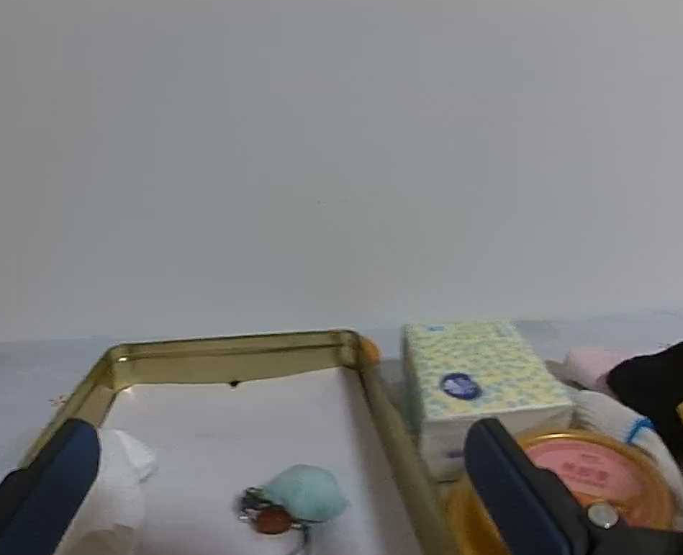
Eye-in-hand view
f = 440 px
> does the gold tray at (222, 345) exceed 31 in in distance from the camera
Nope
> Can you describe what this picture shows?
Between two dark gripper fingers, a shallow gold-rimmed tray holds a small mint-coloured item with a reddish-brown piece beside it and something white, while a patterned box, a round gold container with a pink top and other items sit to the right.
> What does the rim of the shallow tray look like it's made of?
It looks like shiny, gold-coloured metal.
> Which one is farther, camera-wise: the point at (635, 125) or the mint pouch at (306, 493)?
The point at (635, 125)
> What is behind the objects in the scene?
There is a plain, pale wall behind them.
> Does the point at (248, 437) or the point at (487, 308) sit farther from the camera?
The point at (487, 308)
